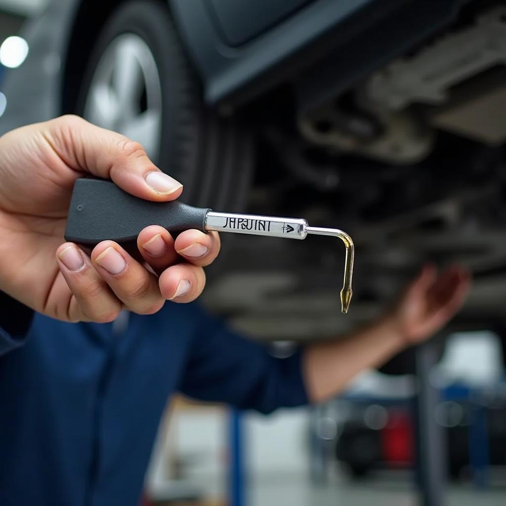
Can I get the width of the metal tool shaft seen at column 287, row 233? Best guess: 11 millimeters.
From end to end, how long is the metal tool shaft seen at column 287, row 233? Approximately 82 millimeters.
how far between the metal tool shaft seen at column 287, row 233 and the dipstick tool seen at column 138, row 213 They're about 98 millimeters apart.
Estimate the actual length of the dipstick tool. I'd say 166 millimeters.
